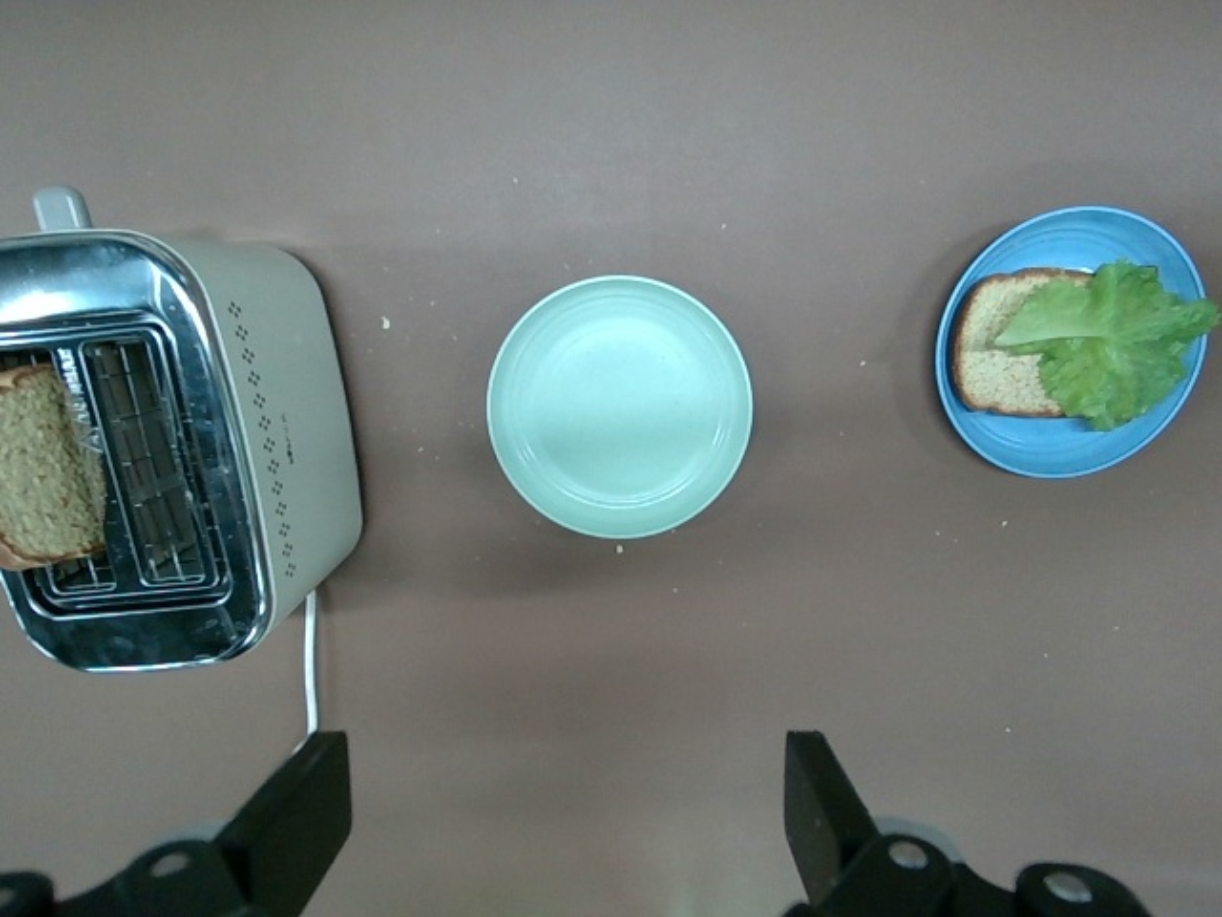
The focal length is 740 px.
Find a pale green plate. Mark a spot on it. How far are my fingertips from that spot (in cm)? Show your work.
Where the fingertips would meet: at (570, 746), depth: about 16.4 cm
Pale green plate: at (619, 405), depth: about 57.3 cm
Ahead = object depth - fingertip depth = 57.3 - 16.4 = 40.9 cm
Right of the fingertips: about 1.2 cm
Down from the fingertips: about -10.9 cm
Straight-line distance = sqrt(ahead^2 + right^2 + down^2) = sqrt(40.9^2 + 1.2^2 + (-10.9)^2) = 42.3 cm
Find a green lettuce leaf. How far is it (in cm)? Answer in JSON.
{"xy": [1117, 342], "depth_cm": 53.4}
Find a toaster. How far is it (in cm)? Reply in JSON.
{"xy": [287, 421], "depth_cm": 46.3}
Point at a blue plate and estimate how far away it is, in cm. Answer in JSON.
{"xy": [1070, 451], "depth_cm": 57.1}
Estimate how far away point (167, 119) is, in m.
0.533
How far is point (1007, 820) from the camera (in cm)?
66.7
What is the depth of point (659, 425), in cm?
57.5
